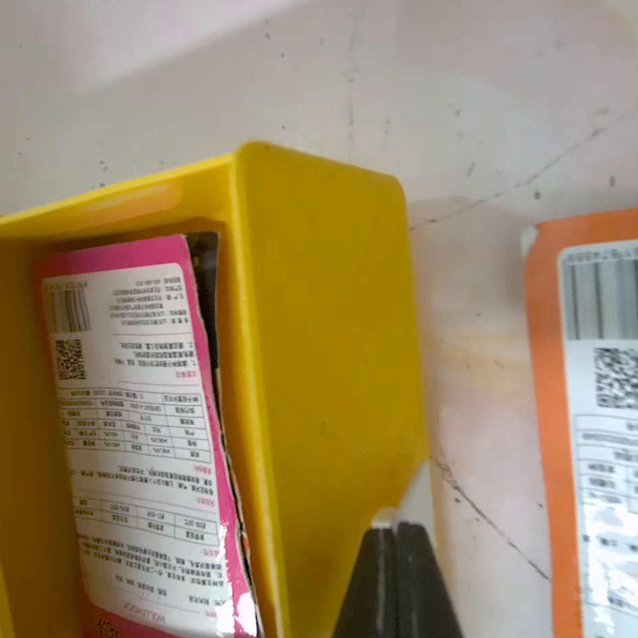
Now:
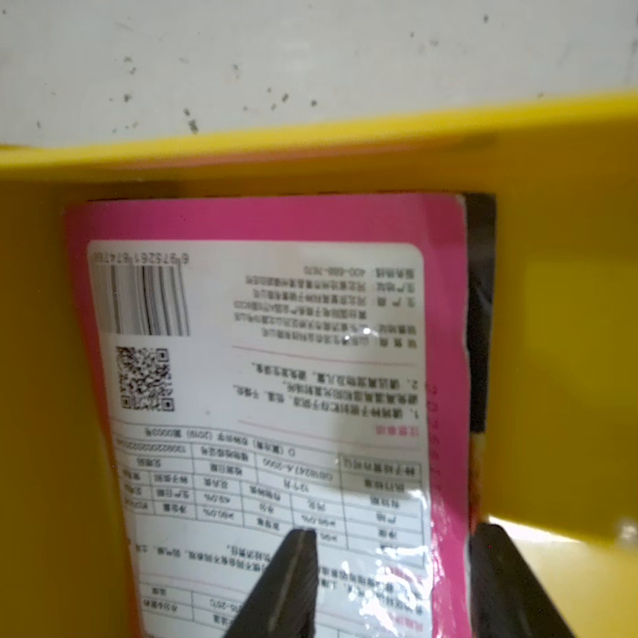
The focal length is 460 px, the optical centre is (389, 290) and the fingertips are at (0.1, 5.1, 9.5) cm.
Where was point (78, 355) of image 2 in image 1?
[40, 350]
